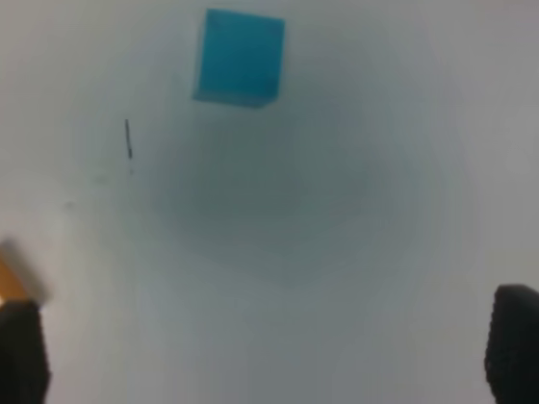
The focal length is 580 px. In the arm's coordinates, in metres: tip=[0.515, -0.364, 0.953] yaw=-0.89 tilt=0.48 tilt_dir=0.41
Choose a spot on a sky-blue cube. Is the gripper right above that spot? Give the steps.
Sky-blue cube: pixel (239, 57)
Going straight down, the gripper lands at: (194, 257)
Offset right in the image ≈ 0.020 m
Offset up in the image ≈ 0.101 m
Image right, in the arm's axes = (cos(yaw), sin(yaw)) = (cos(-0.89), sin(-0.89)) = (0.629, -0.777)
Image up, in the arm's axes = (-sin(yaw), cos(yaw)) = (0.777, 0.629)
Move = offset right × image right + offset up × image up = 0.020 × (0.629, -0.777) + 0.101 × (0.777, 0.629) = (0.091, 0.048) m
Target = tip + move = (0.515, -0.364) + (0.091, 0.048) = (0.606, -0.316) m
Length of the move = √(0.091² + 0.048²) = 0.103 m
Lined up (within 0.02 m)? 0.103 ≥ 0.02, so no
